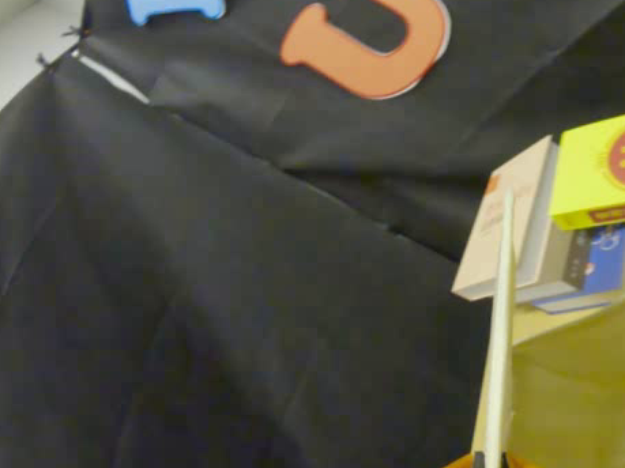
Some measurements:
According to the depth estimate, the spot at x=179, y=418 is 84.9 centimeters from the camera.
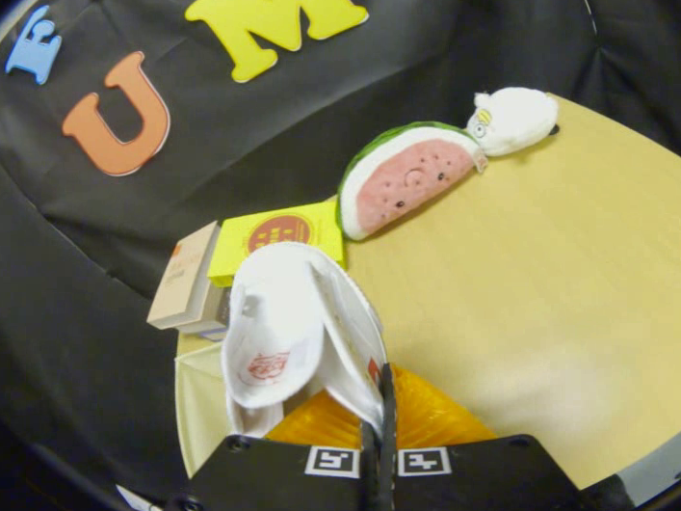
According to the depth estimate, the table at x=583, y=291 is 30.5 centimeters from the camera.
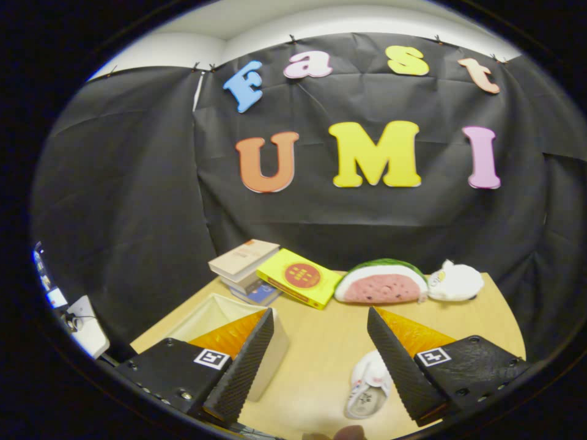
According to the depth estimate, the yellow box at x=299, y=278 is 62.7 centimeters from the camera.
